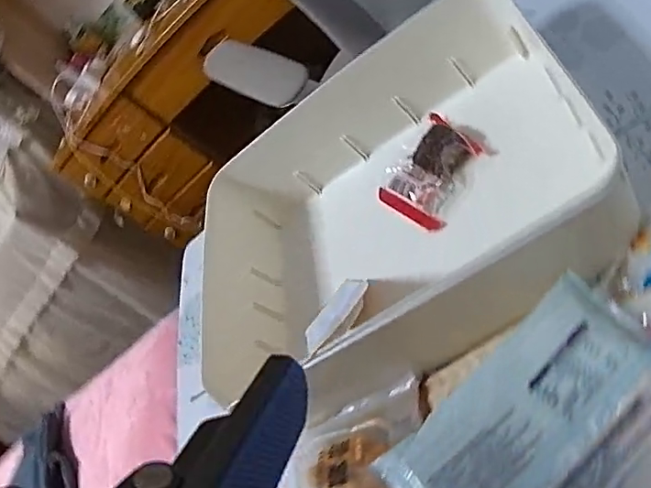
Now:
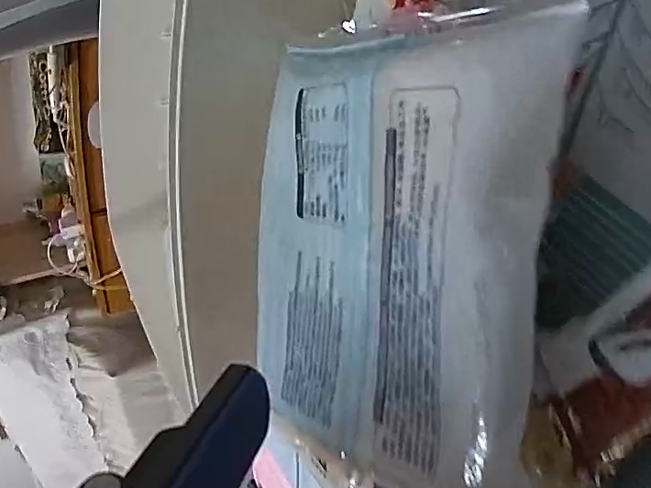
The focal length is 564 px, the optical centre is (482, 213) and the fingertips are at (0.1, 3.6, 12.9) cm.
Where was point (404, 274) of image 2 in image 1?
[597, 473]
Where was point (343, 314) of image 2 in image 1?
[529, 465]
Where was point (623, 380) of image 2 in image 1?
out of view
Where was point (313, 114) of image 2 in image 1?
[588, 345]
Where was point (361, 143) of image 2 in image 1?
[616, 393]
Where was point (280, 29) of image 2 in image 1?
[571, 256]
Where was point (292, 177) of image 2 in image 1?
[537, 361]
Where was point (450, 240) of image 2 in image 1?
[647, 478]
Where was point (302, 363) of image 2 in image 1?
[466, 471]
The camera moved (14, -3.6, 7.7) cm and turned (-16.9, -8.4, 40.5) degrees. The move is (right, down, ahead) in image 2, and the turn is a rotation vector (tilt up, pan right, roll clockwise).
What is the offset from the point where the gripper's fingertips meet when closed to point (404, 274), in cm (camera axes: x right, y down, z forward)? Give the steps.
Match in image 1: (597, 473)
Lens distortion: too large to triangulate
Depth by eye: about 14.4 cm
Right of the camera = (x - centre x) * depth / focal length = (404 - 482) * 14.4 / 564 = -2.0 cm
Down from the camera = (y - centre y) * depth / focal length = (274 - 213) * 14.4 / 564 = 1.6 cm
From the fingertips = (right, down, depth) - fingertips = (-2.0, 1.6, 14.4) - (0.1, 3.6, 12.9) = (-2.1, -2.0, 1.5) cm
If I closed now, would that point be between the fingertips? no
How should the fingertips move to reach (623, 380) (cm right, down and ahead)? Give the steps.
Match in image 1: out of view, so can't triangulate
Depth by eye: about 14.0 cm
Right of the camera: about 3.7 cm
Down from the camera: about 4.4 cm
From the fingertips = (right, down, depth) - fingertips = (3.7, 4.4, 14.0) - (0.1, 3.6, 12.9) = (3.6, 0.8, 1.1) cm
If I closed now, would that point be between the fingertips? maybe
